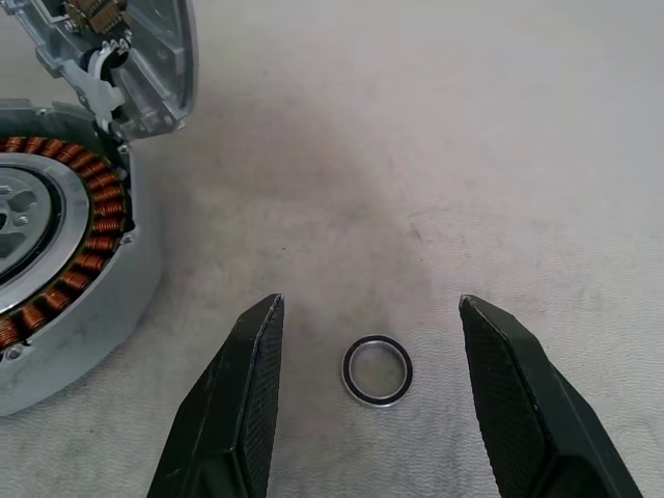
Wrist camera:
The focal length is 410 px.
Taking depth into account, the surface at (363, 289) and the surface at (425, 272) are 22 mm apart.
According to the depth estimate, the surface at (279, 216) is 141 mm from the camera.
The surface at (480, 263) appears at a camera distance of 137 mm.
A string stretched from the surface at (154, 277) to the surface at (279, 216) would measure 45 mm.
